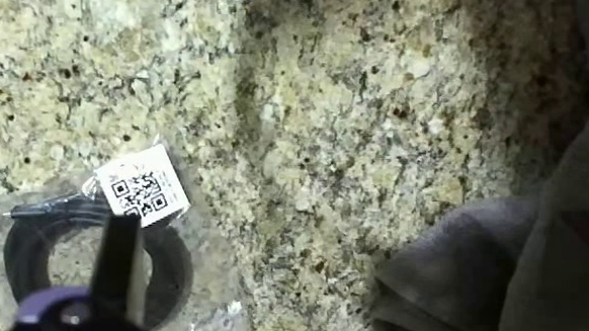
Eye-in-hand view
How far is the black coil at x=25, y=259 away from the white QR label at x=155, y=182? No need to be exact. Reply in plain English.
~12 cm
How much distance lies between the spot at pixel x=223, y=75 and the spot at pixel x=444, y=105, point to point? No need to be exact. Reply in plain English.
15 cm
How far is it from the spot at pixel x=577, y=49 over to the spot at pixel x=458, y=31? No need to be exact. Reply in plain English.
Close to 8 cm.
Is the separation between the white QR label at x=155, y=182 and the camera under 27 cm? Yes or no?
No.
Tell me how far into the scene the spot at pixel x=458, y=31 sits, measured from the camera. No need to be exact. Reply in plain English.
Estimated at 49 cm.
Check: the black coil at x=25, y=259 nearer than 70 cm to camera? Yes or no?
Yes.
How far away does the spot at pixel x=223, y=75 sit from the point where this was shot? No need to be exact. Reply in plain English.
I'd estimate 49 cm.
